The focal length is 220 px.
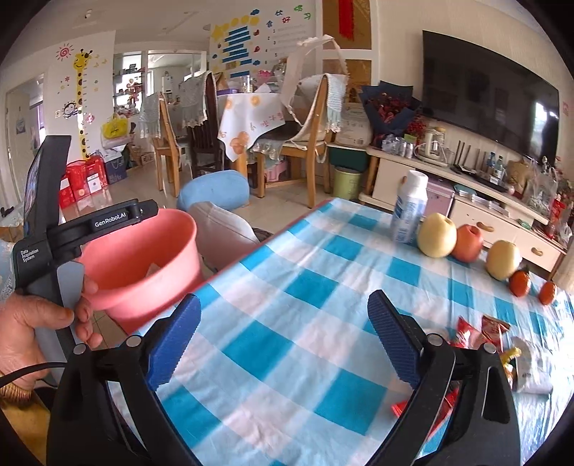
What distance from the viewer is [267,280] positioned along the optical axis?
295mm

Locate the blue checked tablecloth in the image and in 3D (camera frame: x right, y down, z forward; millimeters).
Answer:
[287,286], at (5, 70, 286)

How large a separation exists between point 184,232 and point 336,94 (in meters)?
1.245

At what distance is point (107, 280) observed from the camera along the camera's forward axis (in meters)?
0.297

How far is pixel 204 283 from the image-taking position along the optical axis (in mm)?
275

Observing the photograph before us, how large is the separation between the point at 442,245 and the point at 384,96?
52.91 inches

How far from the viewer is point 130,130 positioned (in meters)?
2.254

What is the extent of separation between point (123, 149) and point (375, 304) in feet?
11.133

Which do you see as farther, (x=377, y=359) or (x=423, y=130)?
(x=423, y=130)

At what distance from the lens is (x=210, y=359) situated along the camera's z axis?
19.0 centimetres

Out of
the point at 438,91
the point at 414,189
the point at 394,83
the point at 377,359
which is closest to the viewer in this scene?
the point at 377,359

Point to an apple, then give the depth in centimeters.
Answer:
(468, 242), 29.9 centimeters

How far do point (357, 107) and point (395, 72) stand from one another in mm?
433

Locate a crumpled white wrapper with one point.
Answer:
(530, 365)

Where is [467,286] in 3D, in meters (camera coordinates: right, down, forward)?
(0.313, 0.090, 0.269)

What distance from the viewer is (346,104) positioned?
4.614ft

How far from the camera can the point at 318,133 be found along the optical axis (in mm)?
1280

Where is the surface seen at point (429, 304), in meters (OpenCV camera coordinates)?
(0.206, 0.100, 0.249)

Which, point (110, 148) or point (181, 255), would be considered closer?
point (181, 255)

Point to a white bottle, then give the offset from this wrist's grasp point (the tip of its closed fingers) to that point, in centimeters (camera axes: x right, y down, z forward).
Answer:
(409, 208), offset (22.0, -8.2, 21.0)

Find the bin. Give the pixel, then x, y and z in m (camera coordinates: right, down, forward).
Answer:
(143, 251), at (-0.273, 0.033, 0.365)

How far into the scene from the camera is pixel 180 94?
3.987ft
